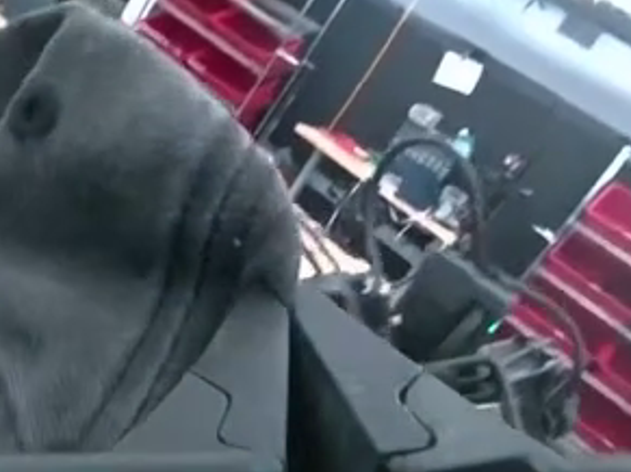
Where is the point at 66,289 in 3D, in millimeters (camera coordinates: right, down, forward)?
(-42, 9, 114)

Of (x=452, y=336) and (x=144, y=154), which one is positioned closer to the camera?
(x=144, y=154)

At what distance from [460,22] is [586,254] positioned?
1892 mm

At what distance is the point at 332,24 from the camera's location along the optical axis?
5.36 meters

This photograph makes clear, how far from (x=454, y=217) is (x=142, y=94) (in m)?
4.68

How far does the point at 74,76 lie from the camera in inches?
4.53

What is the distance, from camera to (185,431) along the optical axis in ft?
0.21

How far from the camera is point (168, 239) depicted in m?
0.11

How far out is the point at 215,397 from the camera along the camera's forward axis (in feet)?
0.23

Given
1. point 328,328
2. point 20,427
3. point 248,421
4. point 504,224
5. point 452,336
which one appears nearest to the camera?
point 248,421

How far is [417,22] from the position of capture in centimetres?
520.6

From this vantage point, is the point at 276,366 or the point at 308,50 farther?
the point at 308,50

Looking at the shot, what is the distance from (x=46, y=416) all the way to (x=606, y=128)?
5084mm

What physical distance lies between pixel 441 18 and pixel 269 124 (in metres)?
1.47

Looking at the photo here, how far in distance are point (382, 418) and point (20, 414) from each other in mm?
71

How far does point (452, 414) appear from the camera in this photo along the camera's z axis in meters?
0.07

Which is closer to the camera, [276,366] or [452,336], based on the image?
[276,366]

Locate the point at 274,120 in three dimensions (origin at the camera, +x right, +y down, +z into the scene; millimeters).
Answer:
(-334, -904, 5433)

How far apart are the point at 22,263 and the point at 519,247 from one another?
16.015 ft

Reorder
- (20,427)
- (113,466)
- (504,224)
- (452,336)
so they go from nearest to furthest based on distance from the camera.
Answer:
(113,466)
(20,427)
(452,336)
(504,224)

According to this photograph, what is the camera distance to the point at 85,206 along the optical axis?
0.373ft

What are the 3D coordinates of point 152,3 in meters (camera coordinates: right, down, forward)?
(-1.343, -1.922, 5.572)

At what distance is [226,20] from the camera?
5.40m
